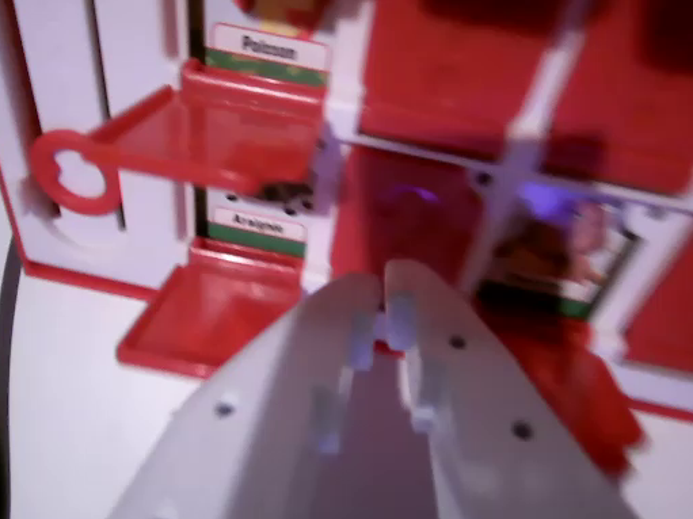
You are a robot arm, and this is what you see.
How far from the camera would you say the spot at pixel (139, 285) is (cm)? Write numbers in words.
Eleven centimetres

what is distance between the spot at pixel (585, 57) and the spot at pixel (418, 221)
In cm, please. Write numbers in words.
Four centimetres

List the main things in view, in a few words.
Gripper fingers, board with flip-open doors, picture labels, white surface

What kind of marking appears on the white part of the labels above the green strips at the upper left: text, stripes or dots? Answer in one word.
Text

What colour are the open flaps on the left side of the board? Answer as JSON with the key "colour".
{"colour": "red"}

